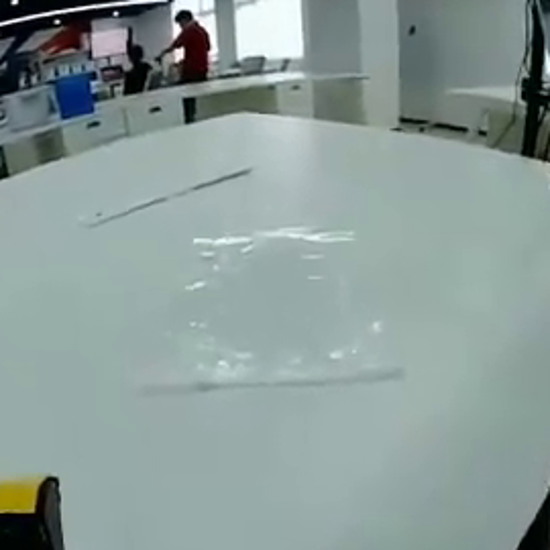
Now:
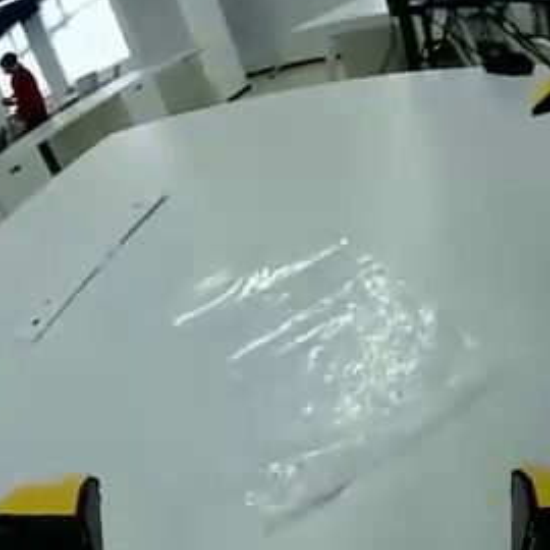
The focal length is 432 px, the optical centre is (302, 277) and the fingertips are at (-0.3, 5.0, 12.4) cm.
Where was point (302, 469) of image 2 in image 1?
[195, 370]
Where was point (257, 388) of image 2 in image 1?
[200, 313]
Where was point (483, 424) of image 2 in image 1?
[368, 400]
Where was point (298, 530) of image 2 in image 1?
[168, 402]
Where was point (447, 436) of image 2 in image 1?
[329, 394]
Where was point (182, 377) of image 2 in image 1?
[166, 287]
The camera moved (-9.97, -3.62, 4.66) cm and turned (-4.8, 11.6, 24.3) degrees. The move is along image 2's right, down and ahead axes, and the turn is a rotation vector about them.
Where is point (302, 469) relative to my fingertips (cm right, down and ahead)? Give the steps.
Same point in image 1: (195, 370)
Lens distortion: large, but it mostly cancels out here
With the camera's turn undone = (195, 370) rotated by (4.8, -11.6, -24.3) degrees = (146, 394)
Shift in x = 146 − 302 = -156 px
Pixels from centre = 146 − 302 = -156 px
Depth = (focal length × move right − pixels from centre × move ahead) / shift = (432 × (-9.97) − (-156) × 4.66) / (-156) = (-4307.04 − (-726.96)) / (-156) = -3580.08 / (-156) = 22.9 cm
Right of the camera ≈ 0.0 cm
Down from the camera ≈ 10.9 cm
From the fingertips = (right, down, depth) − fingertips = (0.0, 10.9, 22.9) − (-0.3, 5.0, 12.4) = (0.3, 5.9, 10.5) cm
Would closing now pinch that exact spot? no
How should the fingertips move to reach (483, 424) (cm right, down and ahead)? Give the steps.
Same point in image 1: (368, 400)
Lens distortion: too large to triangulate
Depth by eye ≈ 22.0 cm
Right of the camera ≈ 10.3 cm
Down from the camera ≈ 8.4 cm
From the fingertips = (right, down, depth) − fingertips = (10.3, 8.4, 22.0) − (-0.3, 5.0, 12.4) = (10.6, 3.4, 9.6) cm
Would closing now pinch that exact spot? no
